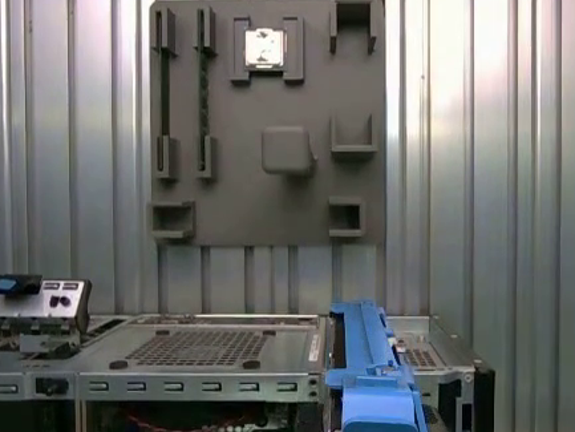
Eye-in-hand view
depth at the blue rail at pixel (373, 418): 0.117 meters.
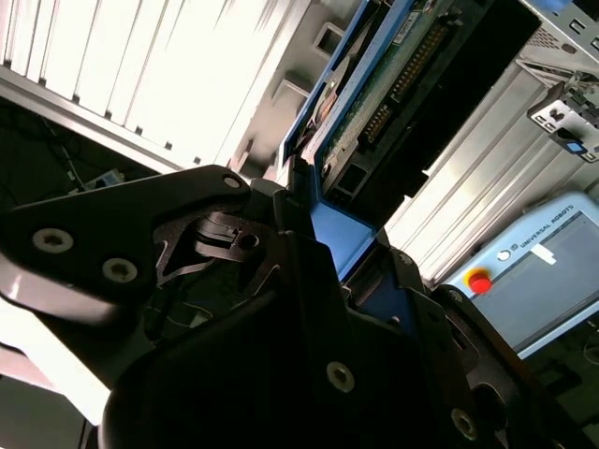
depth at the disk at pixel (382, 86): 0.127 meters.
